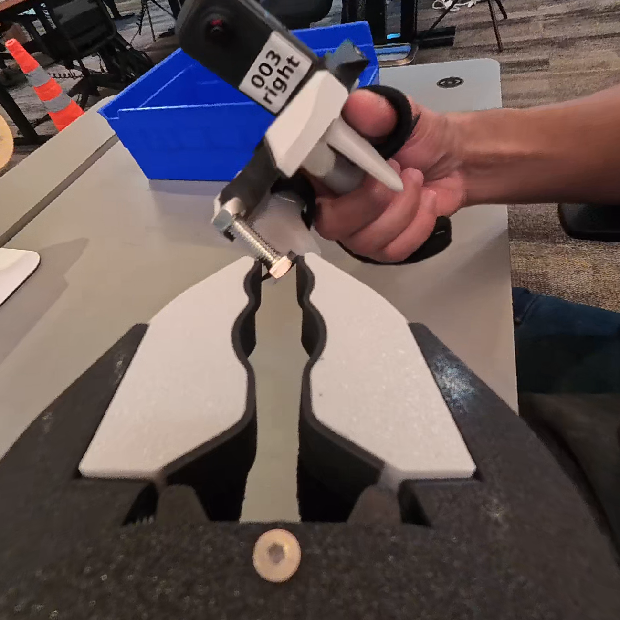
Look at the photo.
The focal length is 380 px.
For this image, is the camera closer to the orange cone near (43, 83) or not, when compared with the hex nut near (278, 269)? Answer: no
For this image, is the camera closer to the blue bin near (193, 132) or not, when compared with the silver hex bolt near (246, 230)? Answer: no
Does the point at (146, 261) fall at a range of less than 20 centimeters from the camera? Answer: no
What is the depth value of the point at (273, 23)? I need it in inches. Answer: Approximately 8.3 inches.
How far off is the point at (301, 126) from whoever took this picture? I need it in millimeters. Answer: It's roughly 130 millimeters from the lens.
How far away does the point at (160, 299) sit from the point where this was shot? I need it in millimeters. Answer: It's roughly 359 millimeters from the lens.
